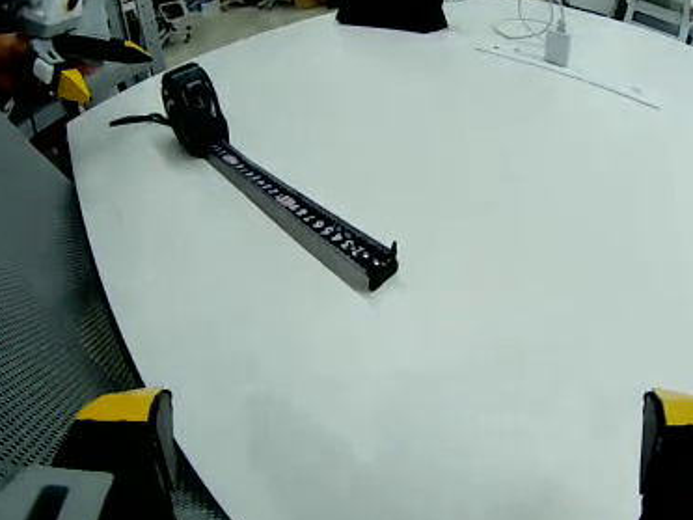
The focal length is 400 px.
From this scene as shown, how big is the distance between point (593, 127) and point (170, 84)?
0.449m

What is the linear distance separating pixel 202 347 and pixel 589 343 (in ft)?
0.742

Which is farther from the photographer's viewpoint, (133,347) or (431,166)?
(431,166)

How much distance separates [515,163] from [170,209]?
1.006 feet

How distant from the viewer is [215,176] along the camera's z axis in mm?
350

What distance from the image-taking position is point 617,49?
549 millimetres

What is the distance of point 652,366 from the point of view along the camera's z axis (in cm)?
17.3

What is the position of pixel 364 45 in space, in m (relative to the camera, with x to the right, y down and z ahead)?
(0.022, -0.350, 0.582)

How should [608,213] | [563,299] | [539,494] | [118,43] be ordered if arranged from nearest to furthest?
[539,494] < [563,299] < [608,213] < [118,43]

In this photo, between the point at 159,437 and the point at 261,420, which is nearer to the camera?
the point at 159,437

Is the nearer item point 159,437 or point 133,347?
point 159,437

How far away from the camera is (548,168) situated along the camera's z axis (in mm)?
306

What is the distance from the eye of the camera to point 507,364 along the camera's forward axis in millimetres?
195

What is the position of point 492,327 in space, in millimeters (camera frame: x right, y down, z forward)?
(82, 40, 212)

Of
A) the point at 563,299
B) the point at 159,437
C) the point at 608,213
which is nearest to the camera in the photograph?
the point at 159,437

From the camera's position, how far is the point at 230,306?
245 mm

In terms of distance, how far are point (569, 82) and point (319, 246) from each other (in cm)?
42.9

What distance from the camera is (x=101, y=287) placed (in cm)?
28.6

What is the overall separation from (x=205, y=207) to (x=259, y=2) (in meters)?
4.921

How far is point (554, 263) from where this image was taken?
23.6 centimetres

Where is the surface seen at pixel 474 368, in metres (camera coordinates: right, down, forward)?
(0.066, 0.059, 0.198)

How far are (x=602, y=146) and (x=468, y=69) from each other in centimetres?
23.0

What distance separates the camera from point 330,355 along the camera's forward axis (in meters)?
0.214
